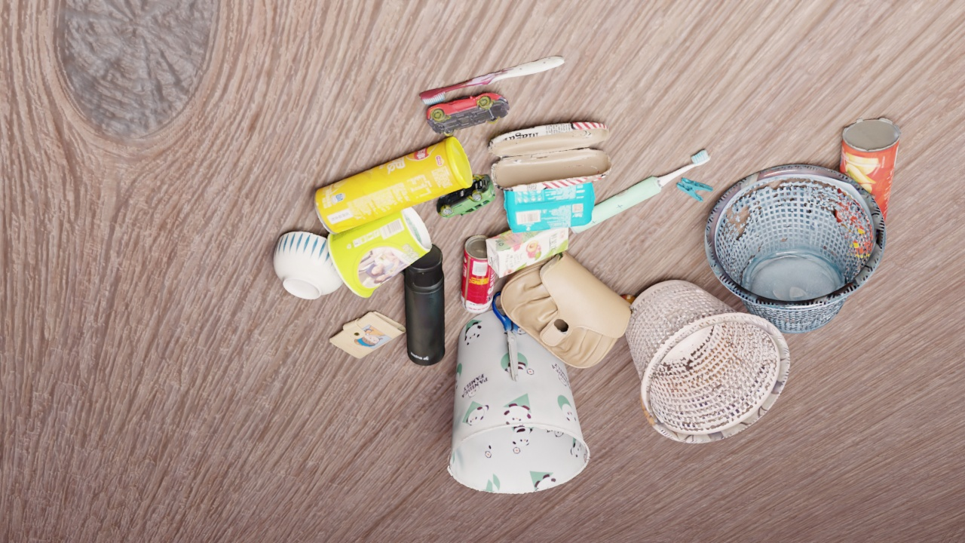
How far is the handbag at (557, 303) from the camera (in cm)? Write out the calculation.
Edge pixels: (515, 272), (611, 349)
Real size parallel to the image plane ≈ 19.6 cm
Size in the image = sqrt((611 - 515)^2 + (349 - 272)^2) = 123 px
Focal length ≈ 690 px
Distance from the camera = focal length * real size / size in the image = 690 * 19.6 / 123 = 110.0 cm
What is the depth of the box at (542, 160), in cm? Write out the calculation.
Edge pixels: (490, 172), (609, 158)
Real size parallel to the image plane ≈ 15.9 cm
Size in the image = sqrt((609 - 490)^2 + (172 - 158)^2) = 120 px
Distance from the camera = focal length * real size / size in the image = 690 * 15.9 / 120 = 91.4 cm
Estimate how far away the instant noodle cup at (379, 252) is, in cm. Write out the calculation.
Edge pixels: (335, 270), (430, 238)
Real size parallel to the image plane ≈ 14.8 cm
Size in the image = sqrt((430 - 335)^2 + (270 - 238)^2) = 100 px
Distance from the camera = focal length * real size / size in the image = 690 * 14.8 / 100 = 102.1 cm
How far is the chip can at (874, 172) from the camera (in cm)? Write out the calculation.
Edge pixels: (898, 127), (883, 216)
Real size parallel to the image plane ≈ 13.1 cm
Size in the image = sqrt((898 - 883)^2 + (216 - 127)^2) = 90 px
Distance from the camera = focal length * real size / size in the image = 690 * 13.1 / 90 = 100.4 cm
